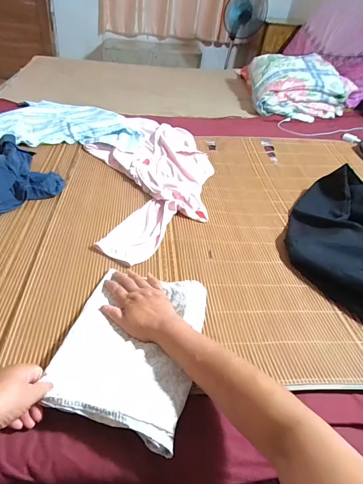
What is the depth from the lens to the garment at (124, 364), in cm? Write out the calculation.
Opposite edges: (196, 280), (151, 451)
Physical span parallel to the image plane ≈ 29.1 cm
Span in pixels = sqrt((196 - 151)^2 + (451 - 280)^2) = 177 px
Focal length ≈ 300 px
Depth = focal length * physical span / span in pixels = 300 * 29.1 / 177 = 49.3 cm
